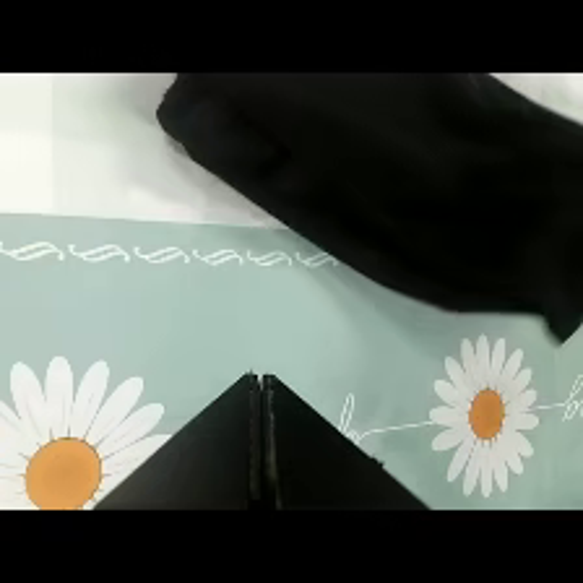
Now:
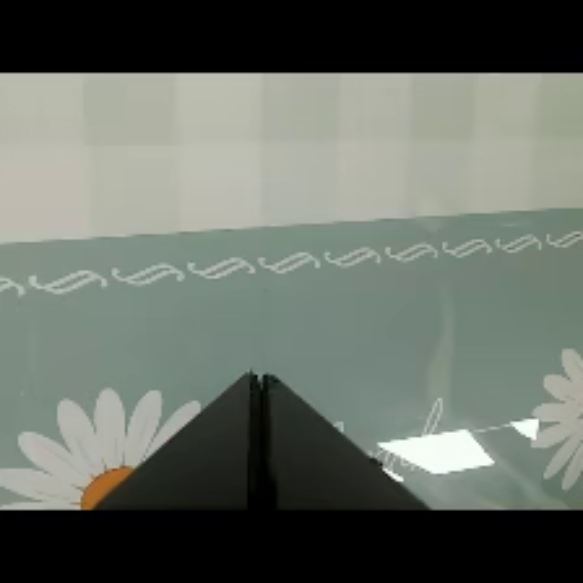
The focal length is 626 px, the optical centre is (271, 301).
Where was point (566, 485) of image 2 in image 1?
[466, 489]
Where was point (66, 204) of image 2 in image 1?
[33, 184]
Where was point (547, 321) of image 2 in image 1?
[430, 331]
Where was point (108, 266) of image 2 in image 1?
[65, 242]
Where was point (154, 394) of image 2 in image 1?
[102, 365]
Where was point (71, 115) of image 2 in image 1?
[43, 114]
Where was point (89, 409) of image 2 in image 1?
[41, 376]
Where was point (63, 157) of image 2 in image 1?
[34, 146]
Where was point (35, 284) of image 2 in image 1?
[2, 250]
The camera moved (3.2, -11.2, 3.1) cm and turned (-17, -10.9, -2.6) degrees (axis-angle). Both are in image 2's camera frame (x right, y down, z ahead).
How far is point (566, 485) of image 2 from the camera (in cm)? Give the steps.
Match in image 1: (466, 489)
Lens distortion: small
Without the rotation = (466, 489) rotated by (17, 10.9, 2.6) degrees = (589, 316)
Disparity in y = 316 - 485 = -169 px
Pixels from centre = 316 - 301 = 15 px
Depth = (focal length * move down - pixels from centre * move ahead) / disparity = (626 * (-11.2) - 15 * 3.1) / (-169) = (-7011.2 - 46.5) / (-169) = -7057.7 / (-169) = 41.8 cm
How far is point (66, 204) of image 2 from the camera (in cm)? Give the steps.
Match in image 1: (33, 184)
Lens distortion: small
Without the rotation = (33, 184) rotated by (17, 10.9, 2.6) degrees = (155, -23)
Disparity in y = -23 - 204 = -227 px
Pixels from centre = -23 - 301 = -324 px
Depth = (focal length * move down - pixels from centre * move ahead) / disparity = (626 * (-11.2) - (-324) * 3.1) / (-227) = (-7011.2 - (-1004.4)) / (-227) = -6006.8 / (-227) = 26.5 cm
